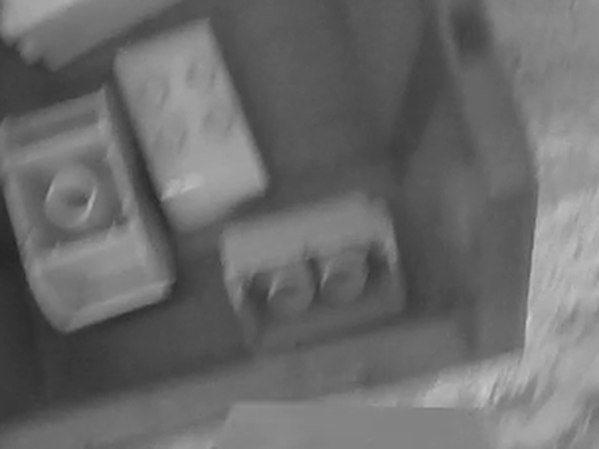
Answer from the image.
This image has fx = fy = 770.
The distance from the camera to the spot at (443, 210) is 193 millimetres.
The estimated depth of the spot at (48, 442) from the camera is 196 millimetres.
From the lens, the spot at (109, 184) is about 220 millimetres away.
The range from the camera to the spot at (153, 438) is 197 millimetres.
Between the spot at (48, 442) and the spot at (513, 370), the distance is 141 millimetres.
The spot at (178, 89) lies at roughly 245 millimetres from the camera.
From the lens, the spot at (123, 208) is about 223 millimetres away.
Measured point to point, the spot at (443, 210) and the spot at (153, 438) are 93 millimetres apart.
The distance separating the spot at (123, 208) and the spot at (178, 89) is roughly 46 millimetres.
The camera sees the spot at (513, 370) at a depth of 247 millimetres.
